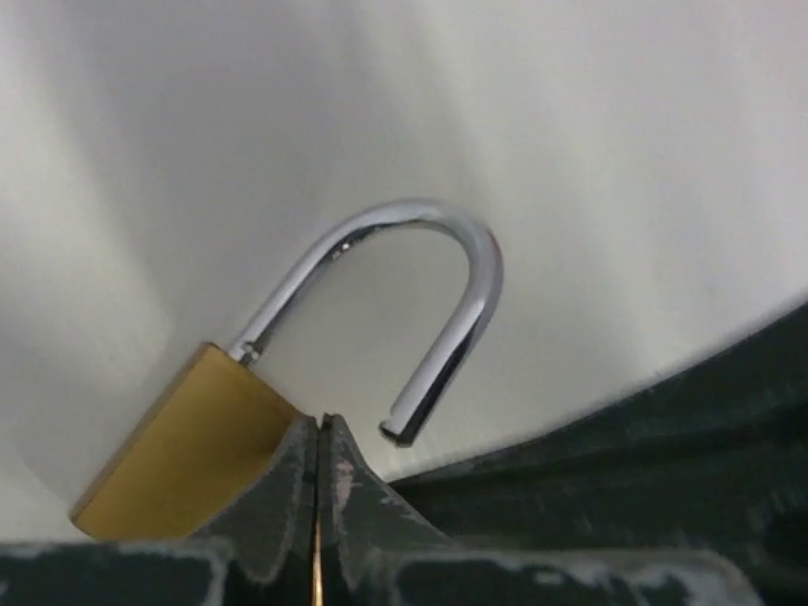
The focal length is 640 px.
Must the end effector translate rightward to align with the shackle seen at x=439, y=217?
yes

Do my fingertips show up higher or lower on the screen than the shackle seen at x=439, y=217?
The fingertips are lower in the image.

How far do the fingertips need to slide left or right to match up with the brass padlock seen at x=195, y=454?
About 2.8 centimeters to the left, I think.

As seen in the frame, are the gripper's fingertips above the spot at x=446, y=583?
Yes.

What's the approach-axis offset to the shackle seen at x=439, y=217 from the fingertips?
About 6.8 centimeters.

